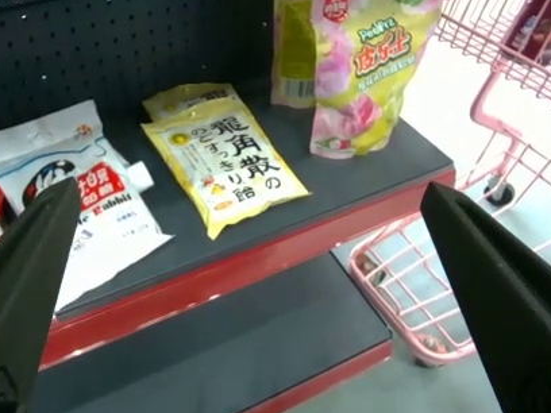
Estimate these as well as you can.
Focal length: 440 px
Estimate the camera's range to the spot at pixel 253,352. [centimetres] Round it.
About 79 centimetres.
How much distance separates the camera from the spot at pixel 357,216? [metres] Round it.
About 0.54 metres.
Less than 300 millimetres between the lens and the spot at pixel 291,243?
No.
